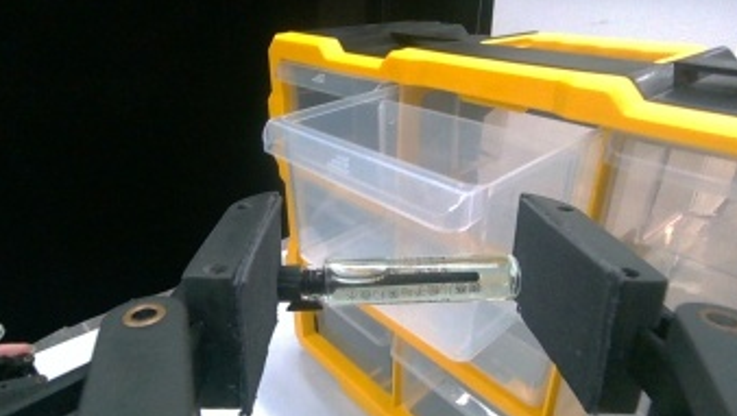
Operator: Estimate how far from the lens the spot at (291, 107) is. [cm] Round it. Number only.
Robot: 37
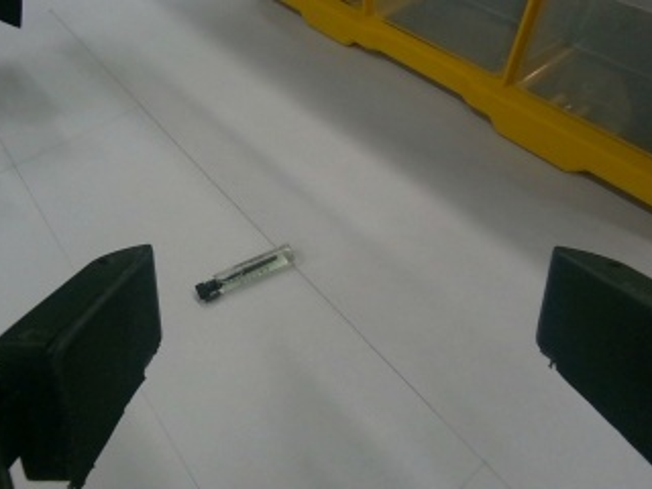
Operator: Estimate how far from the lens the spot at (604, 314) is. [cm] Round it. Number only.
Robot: 8
